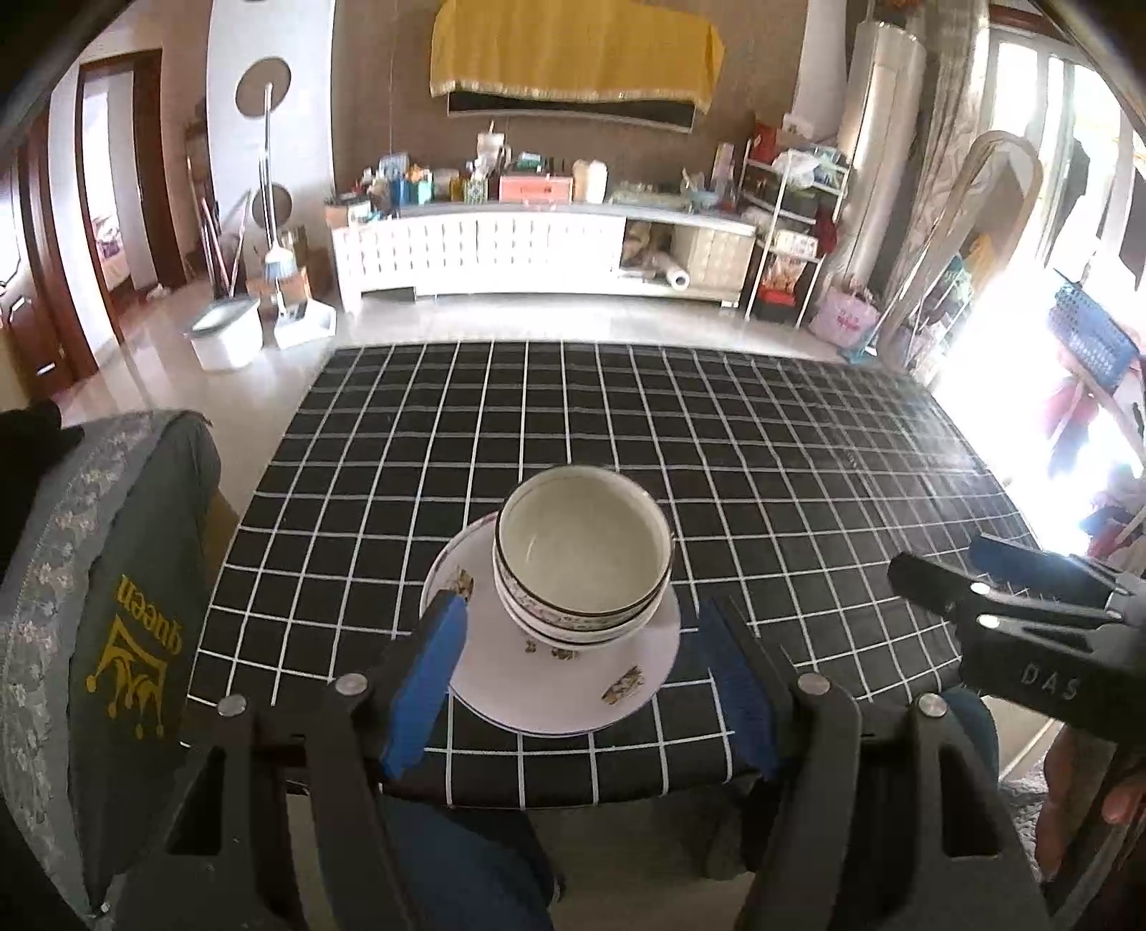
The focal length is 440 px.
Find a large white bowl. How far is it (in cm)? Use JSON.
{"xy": [582, 544], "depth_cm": 26.5}
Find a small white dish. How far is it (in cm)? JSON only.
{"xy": [523, 690], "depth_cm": 27.4}
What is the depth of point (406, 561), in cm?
35.8
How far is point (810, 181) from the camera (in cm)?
133.6
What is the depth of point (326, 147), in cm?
127.7
